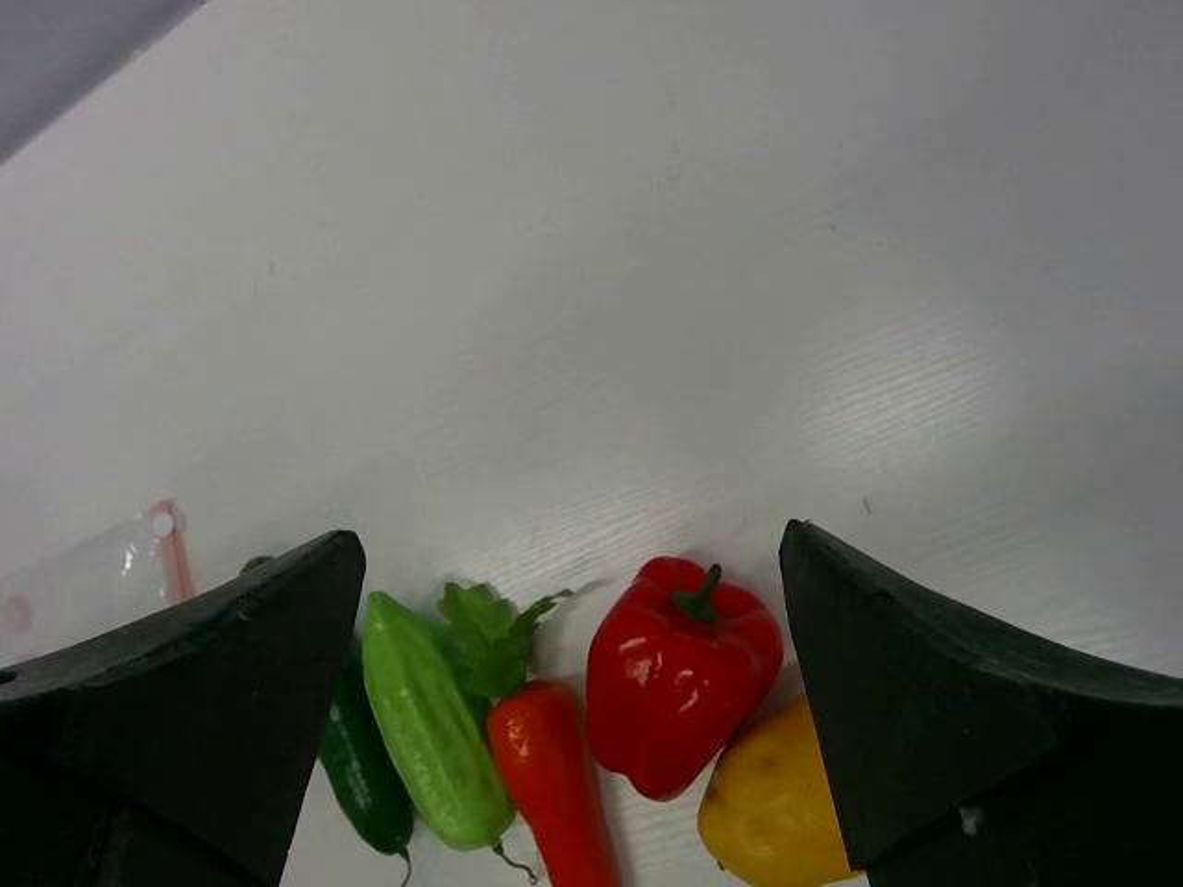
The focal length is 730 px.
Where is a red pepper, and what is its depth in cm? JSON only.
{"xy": [682, 675], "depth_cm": 27.9}
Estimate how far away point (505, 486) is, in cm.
38.2
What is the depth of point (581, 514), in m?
0.367
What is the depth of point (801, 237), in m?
0.341
